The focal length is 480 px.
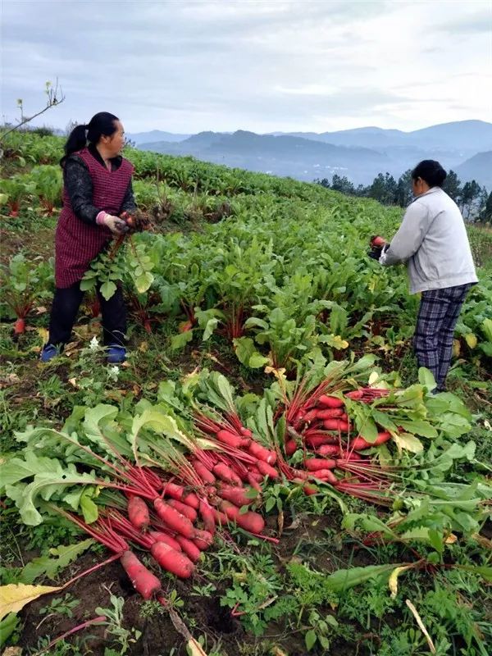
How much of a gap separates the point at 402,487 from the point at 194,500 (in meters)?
1.29

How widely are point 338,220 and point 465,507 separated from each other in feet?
26.7

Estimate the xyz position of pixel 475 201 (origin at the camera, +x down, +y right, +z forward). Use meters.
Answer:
(-17.53, 31.71, 66.31)

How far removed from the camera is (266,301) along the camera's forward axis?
4.54 metres

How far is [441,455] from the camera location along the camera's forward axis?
313 centimetres

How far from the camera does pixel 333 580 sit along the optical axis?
2.19 m

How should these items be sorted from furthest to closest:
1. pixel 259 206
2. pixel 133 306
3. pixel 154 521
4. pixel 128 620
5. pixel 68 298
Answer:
1. pixel 259 206
2. pixel 133 306
3. pixel 68 298
4. pixel 154 521
5. pixel 128 620

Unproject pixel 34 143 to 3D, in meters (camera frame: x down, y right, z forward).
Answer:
(-4.59, -5.27, 11.95)

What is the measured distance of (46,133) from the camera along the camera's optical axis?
19.2 metres

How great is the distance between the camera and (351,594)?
222 cm

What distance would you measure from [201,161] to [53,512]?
15.9 meters

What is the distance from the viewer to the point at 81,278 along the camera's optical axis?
390 centimetres

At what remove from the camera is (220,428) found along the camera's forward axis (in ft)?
10.2

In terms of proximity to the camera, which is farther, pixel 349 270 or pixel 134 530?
pixel 349 270

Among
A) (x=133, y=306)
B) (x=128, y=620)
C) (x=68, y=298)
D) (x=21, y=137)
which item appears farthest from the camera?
(x=21, y=137)

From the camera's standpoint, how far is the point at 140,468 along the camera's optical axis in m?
2.61

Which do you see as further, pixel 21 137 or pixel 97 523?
pixel 21 137

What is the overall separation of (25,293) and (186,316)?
1.57 meters

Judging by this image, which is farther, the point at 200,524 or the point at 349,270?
the point at 349,270

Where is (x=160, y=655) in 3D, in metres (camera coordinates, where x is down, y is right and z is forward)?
(1.35, -0.35, 1.97)

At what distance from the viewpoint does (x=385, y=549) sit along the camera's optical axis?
8.16 feet

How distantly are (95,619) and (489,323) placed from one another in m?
4.29

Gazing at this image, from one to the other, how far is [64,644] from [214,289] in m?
3.14
